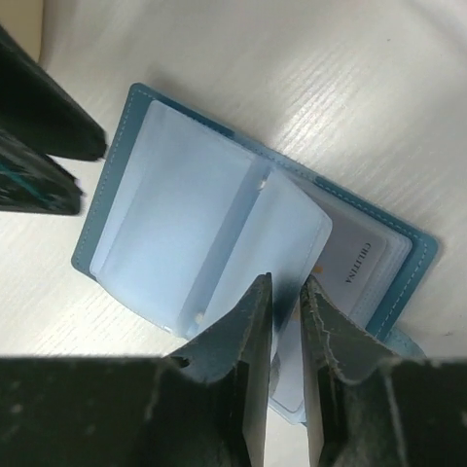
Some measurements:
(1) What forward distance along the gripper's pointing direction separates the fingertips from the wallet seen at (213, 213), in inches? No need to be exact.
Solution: around 2 in
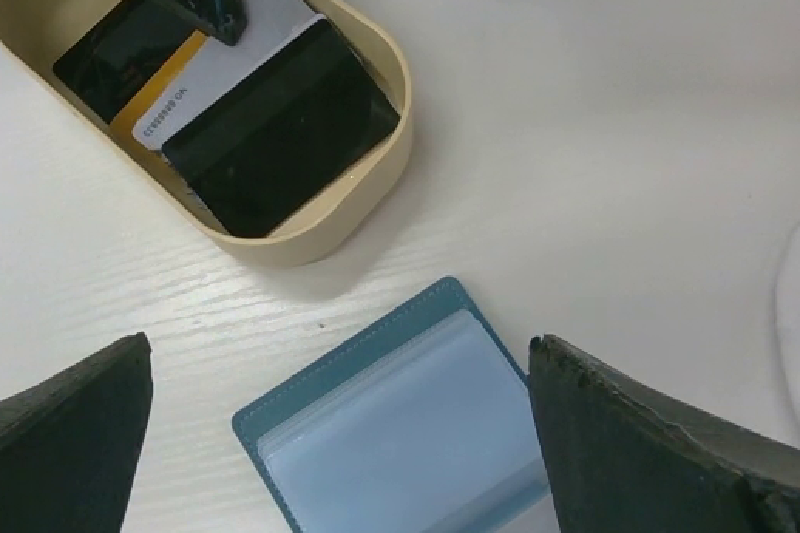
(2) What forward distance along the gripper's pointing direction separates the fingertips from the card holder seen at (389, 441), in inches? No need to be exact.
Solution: around 1 in
